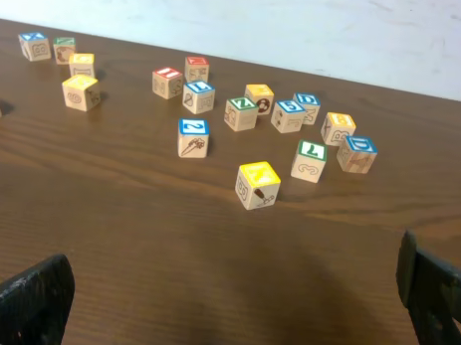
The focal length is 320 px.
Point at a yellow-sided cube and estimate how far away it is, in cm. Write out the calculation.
Pixel: (258, 181)
Opposite edges: (235, 188), (280, 181)
Apparent size = sqrt((280 - 235)^2 + (188 - 181)^2) = 46 px
Actual size: about 4.5 cm
Depth = focal length * actual size / apparent size = 320 * 4.5 / 46 = 31.3 cm
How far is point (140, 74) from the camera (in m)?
0.49
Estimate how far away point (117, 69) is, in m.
0.49
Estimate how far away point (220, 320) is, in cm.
22.1
